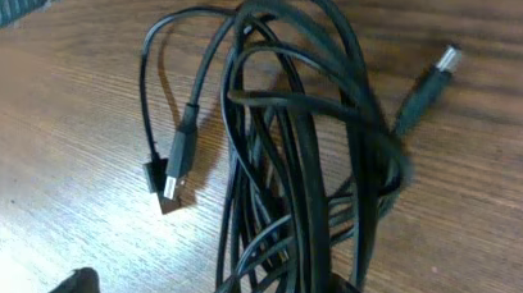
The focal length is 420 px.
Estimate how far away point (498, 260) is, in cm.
13.0
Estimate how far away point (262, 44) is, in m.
0.160
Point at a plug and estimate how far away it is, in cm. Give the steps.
Position in the image: (182, 152)
Edge pixels: (170, 200), (194, 105)
Apparent size = √((194 - 170)² + (200 - 105)²) = 98 px
Physical size ≈ 5.2 cm
Distance = focal length × physical size / apparent size = 420 × 5.2 / 98 = 22.3 cm
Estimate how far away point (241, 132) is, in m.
0.173
